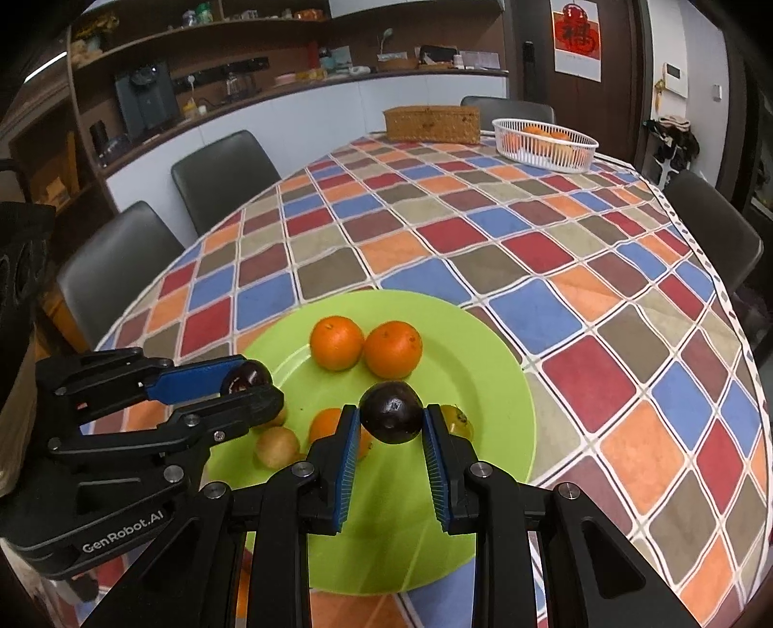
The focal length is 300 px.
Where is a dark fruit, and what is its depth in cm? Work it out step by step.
Position in the image: (390, 406)
Edge pixels: (391, 380), (391, 443)
Size in the image = 443 - 380 = 63 px
Real size: about 2.6 cm
Distance from the camera = focal length * real size / size in the image = 300 * 2.6 / 63 = 12.4 cm
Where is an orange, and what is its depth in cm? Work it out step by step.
Position in the image: (336, 341)
Edge pixels: (309, 343), (363, 343)
Size in the image = 363 - 309 = 54 px
Real size: about 3.9 cm
Distance from the camera = focal length * real size / size in the image = 300 * 3.9 / 54 = 21.7 cm
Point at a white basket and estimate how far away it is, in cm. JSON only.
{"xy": [562, 155], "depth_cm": 48.1}
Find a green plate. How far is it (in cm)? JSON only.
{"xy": [393, 546], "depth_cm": 12.9}
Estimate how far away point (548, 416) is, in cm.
17.9
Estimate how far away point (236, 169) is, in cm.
83.0
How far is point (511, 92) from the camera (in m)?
1.21
